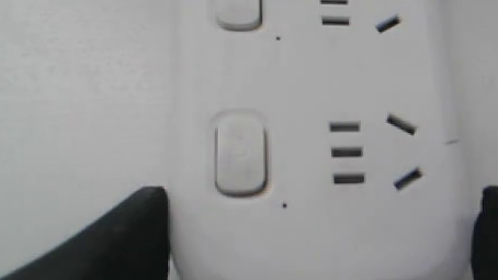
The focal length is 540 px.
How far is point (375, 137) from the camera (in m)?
0.130
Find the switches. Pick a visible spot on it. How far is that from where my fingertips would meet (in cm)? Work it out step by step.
Where the fingertips would meet: at (328, 248), depth ≈ 12.0 cm
Switches: at (241, 154), depth ≈ 12.4 cm
Forward = object depth − fingertip depth = 12.4 − 12.0 = 0.4 cm
Right of the fingertips ≈ -2.0 cm
Down from the fingertips ≈ -2.0 cm
Total distance = √(forward² + right² + down²) = √(0.4² + (-2.0)² + (-2.0)²) = 2.9 cm
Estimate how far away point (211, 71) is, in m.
0.132
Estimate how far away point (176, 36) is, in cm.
13.9
